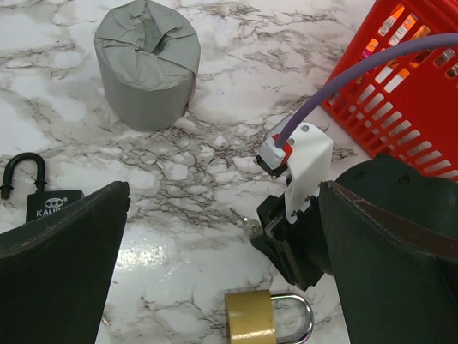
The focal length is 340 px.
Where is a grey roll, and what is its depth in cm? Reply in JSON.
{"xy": [147, 48], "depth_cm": 33.6}
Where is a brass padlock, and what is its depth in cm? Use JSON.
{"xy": [250, 318], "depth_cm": 35.3}
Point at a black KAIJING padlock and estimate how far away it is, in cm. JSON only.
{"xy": [43, 203], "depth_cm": 34.1}
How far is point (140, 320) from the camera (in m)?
0.344
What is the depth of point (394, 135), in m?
0.418
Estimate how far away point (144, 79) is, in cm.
32.3
